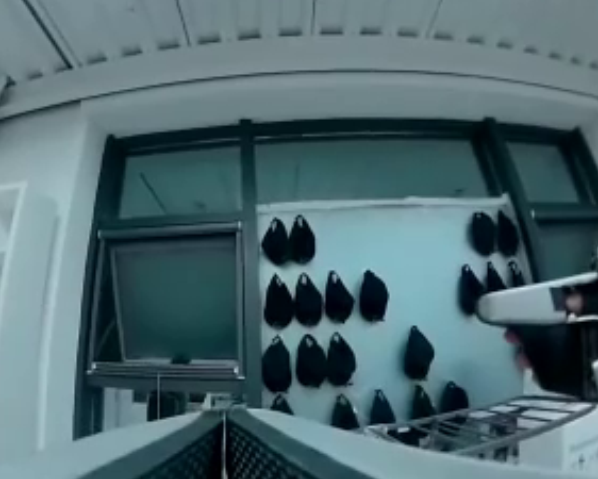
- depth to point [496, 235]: 192 centimeters
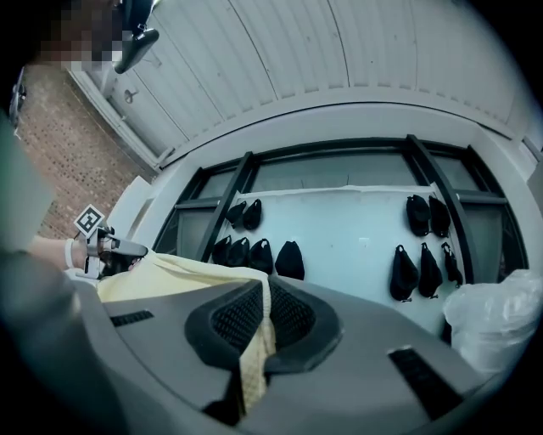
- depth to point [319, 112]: 91 centimeters
